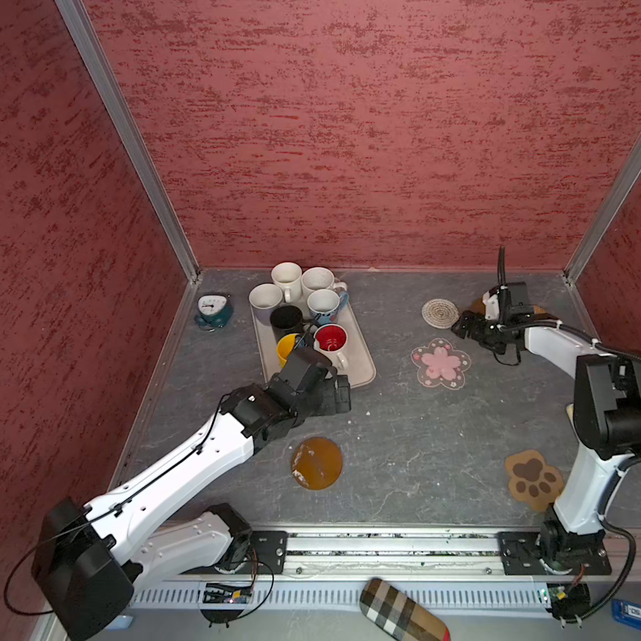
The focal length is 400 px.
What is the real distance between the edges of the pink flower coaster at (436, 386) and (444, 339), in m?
0.14
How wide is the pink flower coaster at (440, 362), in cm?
15.1
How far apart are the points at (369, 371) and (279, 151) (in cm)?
58.4
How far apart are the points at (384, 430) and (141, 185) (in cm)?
85.7
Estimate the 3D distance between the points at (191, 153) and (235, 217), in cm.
20.2
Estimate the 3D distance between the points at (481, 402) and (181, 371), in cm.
76.3
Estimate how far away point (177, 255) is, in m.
1.20
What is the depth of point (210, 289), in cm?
120.5
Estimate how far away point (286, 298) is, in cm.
106.1
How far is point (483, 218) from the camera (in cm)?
111.2
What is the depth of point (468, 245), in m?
1.19
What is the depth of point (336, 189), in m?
1.04
